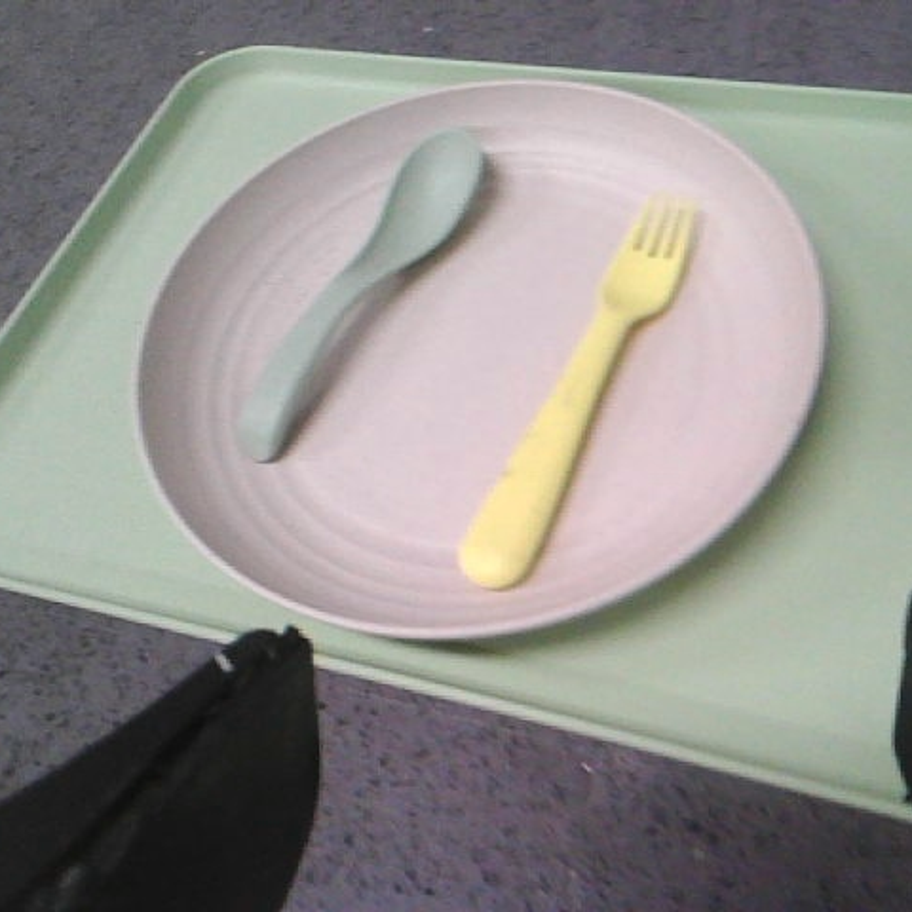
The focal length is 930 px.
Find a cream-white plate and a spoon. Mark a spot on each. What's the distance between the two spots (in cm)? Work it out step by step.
Cream-white plate: pixel (344, 531), depth ~ 30.2 cm
Spoon: pixel (437, 179), depth ~ 36.2 cm
Gap across the image ~ 13.1 cm
Depth gap = 36.2 - 30.2 = 6.0 cm
Straight-line distance = sqrt(gap across the image**2 + depth gap**2) = sqrt(13.1**2 + 6.0**2) = 14.4 cm
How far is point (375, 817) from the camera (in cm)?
25.6
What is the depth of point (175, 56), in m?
0.462
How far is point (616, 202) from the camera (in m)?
0.366
